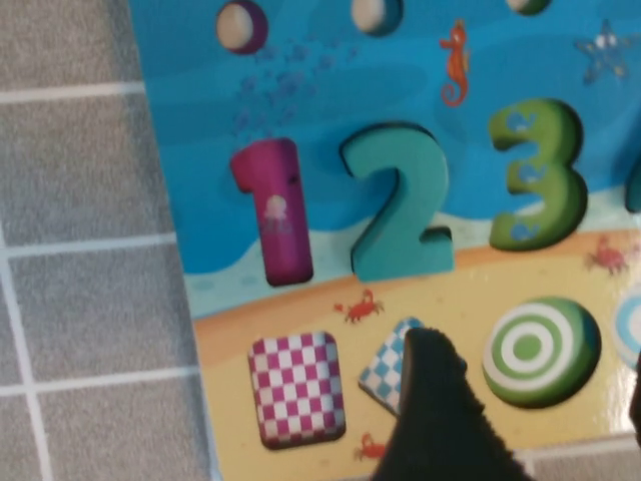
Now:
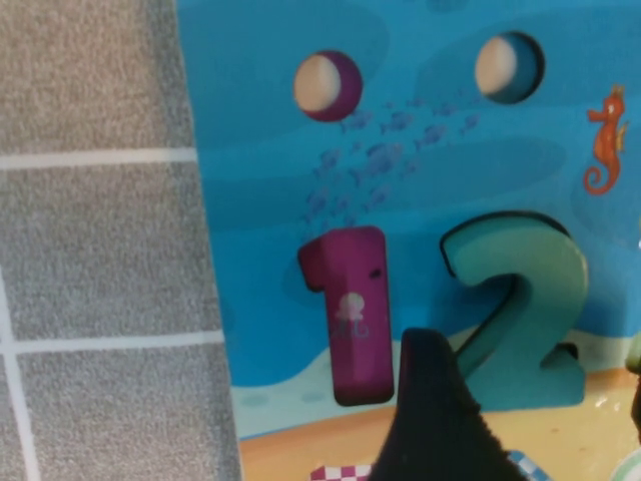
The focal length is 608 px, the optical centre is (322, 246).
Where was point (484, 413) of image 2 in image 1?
[384, 283]
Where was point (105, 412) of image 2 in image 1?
[83, 305]
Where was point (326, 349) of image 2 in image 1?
[257, 240]
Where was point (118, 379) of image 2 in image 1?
[92, 276]
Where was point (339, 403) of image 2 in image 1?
[271, 284]
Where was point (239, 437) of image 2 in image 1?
[194, 317]
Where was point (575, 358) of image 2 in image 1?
[449, 238]
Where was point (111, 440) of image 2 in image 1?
[89, 329]
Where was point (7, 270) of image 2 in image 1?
out of view
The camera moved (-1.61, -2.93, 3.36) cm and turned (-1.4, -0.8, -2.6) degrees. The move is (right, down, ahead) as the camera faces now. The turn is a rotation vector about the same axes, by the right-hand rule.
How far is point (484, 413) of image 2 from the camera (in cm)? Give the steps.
Match in image 1: (384, 283)
Lens distortion: small
With the camera's turn undone = (384, 283) rotated by (1.4, 0.8, 2.6) degrees = (391, 271)
Disparity in y = 271 - 413 = -142 px
Pixels from centre = 271 - 246 = 25 px
Depth = (focal length × move down - pixels from centre × move ahead) / disparity = (608 × (-2.93) - 25 × 3.36) / (-142) = (-1781.44 - 84) / (-142) = -1865.44 / (-142) = 13.1 cm
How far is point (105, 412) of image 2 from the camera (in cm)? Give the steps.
Match in image 1: (83, 305)
Lens distortion: small
With the camera's turn undone = (83, 305) rotated by (1.4, 0.8, 2.6) degrees = (91, 279)
Disparity in y = 279 - 412 = -133 px
Pixels from centre = 279 - 246 = 33 px
Depth = (focal length × move down - pixels from centre × move ahead) / disparity = (608 × (-2.93) - 33 × 3.36) / (-133) = (-1781.44 - 110.88) / (-133) = -1892.32 / (-133) = 14.2 cm
